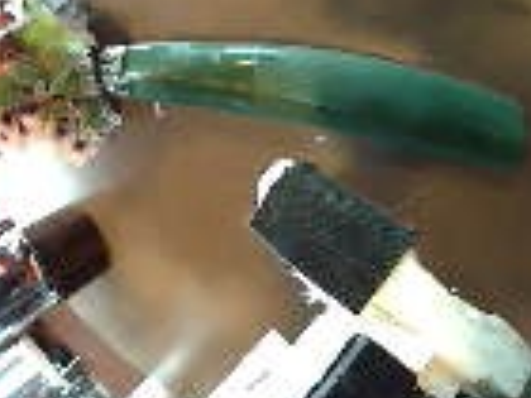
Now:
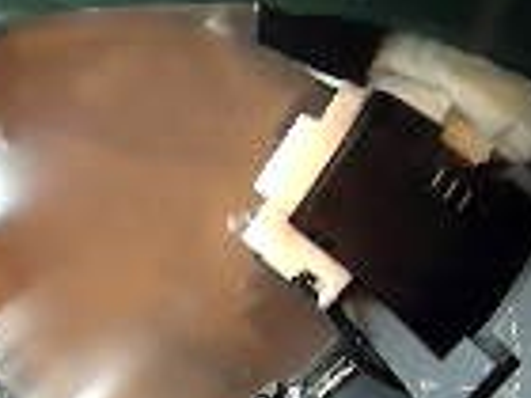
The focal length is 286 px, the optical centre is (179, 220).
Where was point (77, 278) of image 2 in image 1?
[208, 206]
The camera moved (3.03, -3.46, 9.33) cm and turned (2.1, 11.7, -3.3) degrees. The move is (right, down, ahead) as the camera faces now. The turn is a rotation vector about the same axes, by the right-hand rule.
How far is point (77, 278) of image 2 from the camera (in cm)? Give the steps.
Match in image 1: (208, 206)
Lens distortion: small
With the camera's turn undone = (208, 206) rotated by (-2.1, -11.7, 3.3) degrees = (150, 217)
Parallax in x = 150 - 77 = 73 px
Pixels from centre = 150 - 179 = -29 px
Depth = (focal length * move right - pixels from centre * move ahead) / parallax = (286 * 3.03 - (-29) * 9.33) / 73 = (866.58 - (-270.57)) / 73 = 1137.15 / 73 = 15.6 cm
